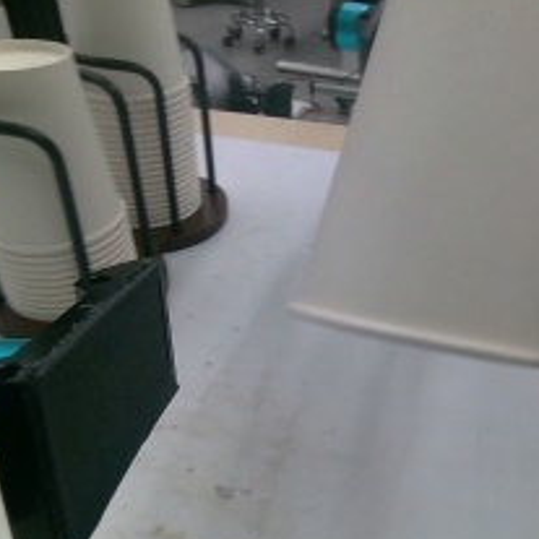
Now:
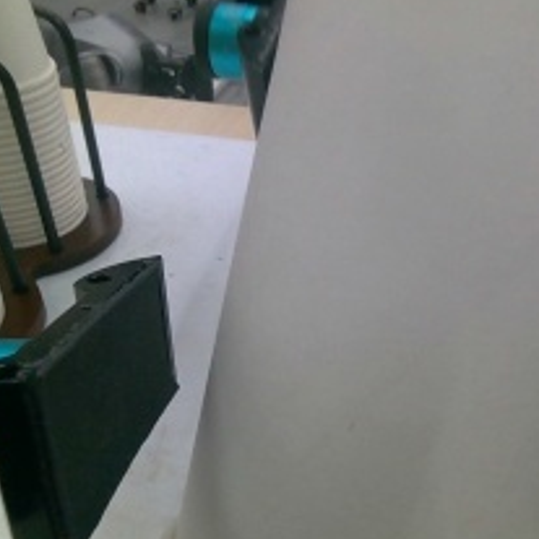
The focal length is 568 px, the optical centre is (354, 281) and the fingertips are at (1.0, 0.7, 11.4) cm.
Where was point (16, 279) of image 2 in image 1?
[149, 250]
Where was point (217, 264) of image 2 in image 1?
[304, 249]
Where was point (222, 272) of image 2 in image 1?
[306, 255]
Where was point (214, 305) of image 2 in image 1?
[297, 281]
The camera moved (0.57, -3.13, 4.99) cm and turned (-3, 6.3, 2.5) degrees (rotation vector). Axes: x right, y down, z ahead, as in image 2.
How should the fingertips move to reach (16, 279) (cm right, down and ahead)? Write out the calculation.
In image 1: (149, 250)
Lens distortion: small
With the camera's turn undone = (149, 250) rotated by (3, -6.3, -2.5) degrees = (72, 229)
Disparity in x = 72 - 16 = 56 px
Pixels from centre = 72 - 354 = -282 px
Depth = (focal length * move right - pixels from centre * move ahead) / disparity = (568 * 0.57 - (-282) * 4.99) / 56 = (323.76 - (-1407.18)) / 56 = 1730.94 / 56 = 30.9 cm
Right of the camera ≈ -18.6 cm
Down from the camera ≈ -0.1 cm
Offset = (right, down, depth) - fingertips = (-18.6, -0.1, 30.9) - (1.0, 0.7, 11.4) = (-19.6, -0.8, 19.5) cm
Is that point where the fingertips would close? no
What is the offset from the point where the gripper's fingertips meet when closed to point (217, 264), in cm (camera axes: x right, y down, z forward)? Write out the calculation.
In image 1: (304, 249)
Lens distortion: small
With the camera's turn undone = (304, 249) rotated by (3, -6.3, -2.5) degrees = (238, 222)
Disparity in y = 222 - 264 = -42 px
Pixels from centre = 222 - 281 = -59 px
Depth = (focal length * move down - pixels from centre * move ahead) / disparity = (568 * (-3.13) - (-59) * 4.99) / (-42) = (-1777.84 - (-294.41)) / (-42) = -1483.43 / (-42) = 35.3 cm
Right of the camera = (x - centre x) * depth / focal length = (217 - 354) * 35.3 / 568 = -8.5 cm
Down from the camera = (y - centre y) * depth / focal length = (264 - 281) * 35.3 / 568 = -1.1 cm
Offset = (right, down, depth) - fingertips = (-8.5, -1.1, 35.3) - (1.0, 0.7, 11.4) = (-9.5, -1.8, 23.9) cm
Is that point where the fingertips would close? no
